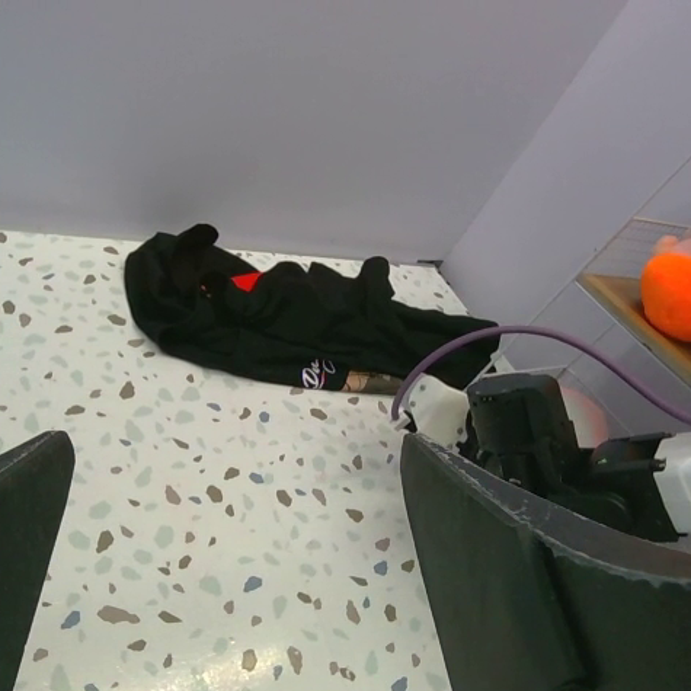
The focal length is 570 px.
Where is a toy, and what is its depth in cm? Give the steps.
Pixel: (682, 280)
Edge pixels: (681, 240), (681, 341)
Size in pixels = 341 − 240 = 101 px
Actual size ≈ 9.3 cm
Distance = focal length × actual size ÷ size in pixels = 570 × 9.3 ÷ 101 = 52.5 cm
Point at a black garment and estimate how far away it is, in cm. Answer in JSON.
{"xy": [317, 326], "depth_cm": 69.2}
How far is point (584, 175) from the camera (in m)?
0.84
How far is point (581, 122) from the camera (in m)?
0.85
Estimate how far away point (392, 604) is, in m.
0.52
